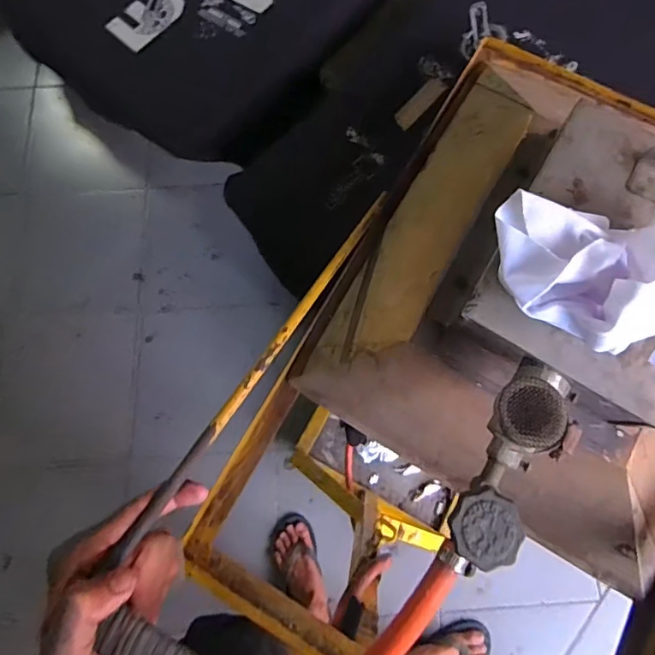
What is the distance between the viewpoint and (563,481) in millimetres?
411

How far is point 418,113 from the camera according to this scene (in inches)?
21.60

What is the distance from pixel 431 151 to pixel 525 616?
123.3 cm

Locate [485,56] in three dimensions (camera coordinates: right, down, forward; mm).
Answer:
(180, -310, 514)

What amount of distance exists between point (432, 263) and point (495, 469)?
179 mm

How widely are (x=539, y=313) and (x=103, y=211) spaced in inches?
57.29

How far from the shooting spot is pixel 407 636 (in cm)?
36.3

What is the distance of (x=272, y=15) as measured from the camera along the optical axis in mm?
590

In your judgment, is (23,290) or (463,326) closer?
(463,326)

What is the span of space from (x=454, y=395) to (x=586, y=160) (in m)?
0.219

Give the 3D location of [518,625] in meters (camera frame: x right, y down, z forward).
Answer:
(0.463, 0.688, 1.295)

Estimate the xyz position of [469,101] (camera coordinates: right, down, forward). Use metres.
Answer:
(0.155, -0.247, 0.500)

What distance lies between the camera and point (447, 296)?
0.419 meters

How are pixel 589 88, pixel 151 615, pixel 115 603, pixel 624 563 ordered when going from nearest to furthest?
pixel 115 603 → pixel 151 615 → pixel 624 563 → pixel 589 88

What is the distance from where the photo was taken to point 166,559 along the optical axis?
0.378 metres

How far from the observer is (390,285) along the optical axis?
462 millimetres

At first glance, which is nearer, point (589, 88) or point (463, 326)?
point (463, 326)

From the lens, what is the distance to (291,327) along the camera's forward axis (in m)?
0.434

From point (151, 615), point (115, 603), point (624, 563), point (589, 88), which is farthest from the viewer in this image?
point (589, 88)

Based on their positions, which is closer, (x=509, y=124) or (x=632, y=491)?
(x=632, y=491)

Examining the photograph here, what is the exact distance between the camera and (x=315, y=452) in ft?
4.457

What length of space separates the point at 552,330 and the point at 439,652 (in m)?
1.129

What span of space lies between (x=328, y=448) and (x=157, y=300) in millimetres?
660
